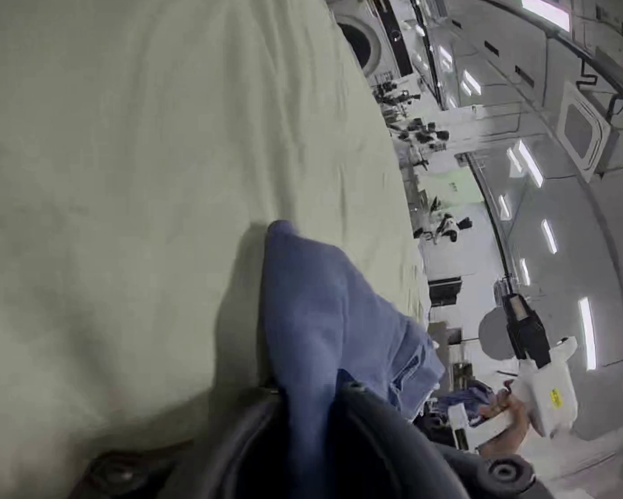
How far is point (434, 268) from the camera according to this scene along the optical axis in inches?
191.91

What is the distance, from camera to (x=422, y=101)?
624.1 cm

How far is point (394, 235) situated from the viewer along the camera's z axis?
51.5 centimetres

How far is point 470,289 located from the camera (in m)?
4.793

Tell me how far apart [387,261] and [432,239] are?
4.317 meters

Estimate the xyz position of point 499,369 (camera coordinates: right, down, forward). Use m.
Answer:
(3.885, 2.413, 3.901)

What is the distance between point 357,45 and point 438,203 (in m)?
3.896

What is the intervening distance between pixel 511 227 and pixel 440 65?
5298 millimetres

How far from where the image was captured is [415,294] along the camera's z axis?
67.4cm

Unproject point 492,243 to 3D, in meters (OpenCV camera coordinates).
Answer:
(4.159, -0.166, 4.890)

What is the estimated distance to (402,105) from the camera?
600.8cm

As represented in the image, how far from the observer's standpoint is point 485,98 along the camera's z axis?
214.55 inches

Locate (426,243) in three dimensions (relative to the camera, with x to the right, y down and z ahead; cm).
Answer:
(233.4, -14.5, 483.9)

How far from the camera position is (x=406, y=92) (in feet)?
19.591

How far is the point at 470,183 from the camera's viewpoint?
4.843 metres
